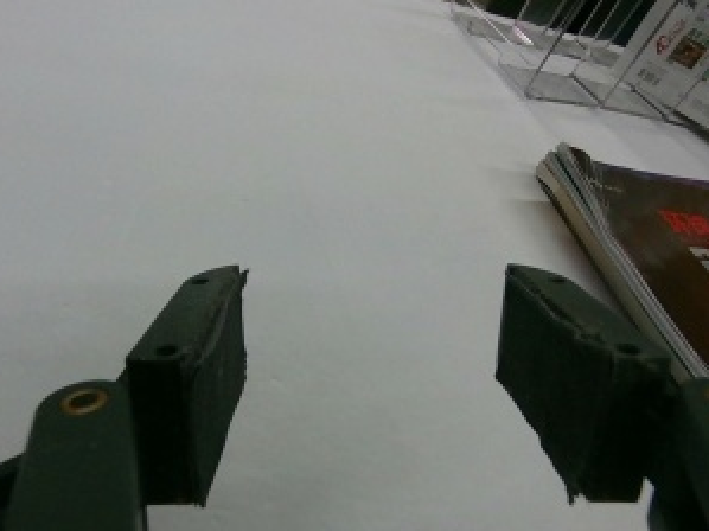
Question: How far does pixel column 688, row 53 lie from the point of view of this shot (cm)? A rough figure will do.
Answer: Approximately 48 cm.

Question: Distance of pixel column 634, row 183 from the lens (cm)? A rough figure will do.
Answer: Approximately 30 cm.

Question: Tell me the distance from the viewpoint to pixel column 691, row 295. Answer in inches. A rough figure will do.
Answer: Approximately 10 in.

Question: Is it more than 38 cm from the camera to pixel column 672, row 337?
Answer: No.

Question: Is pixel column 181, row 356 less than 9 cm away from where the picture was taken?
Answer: Yes.

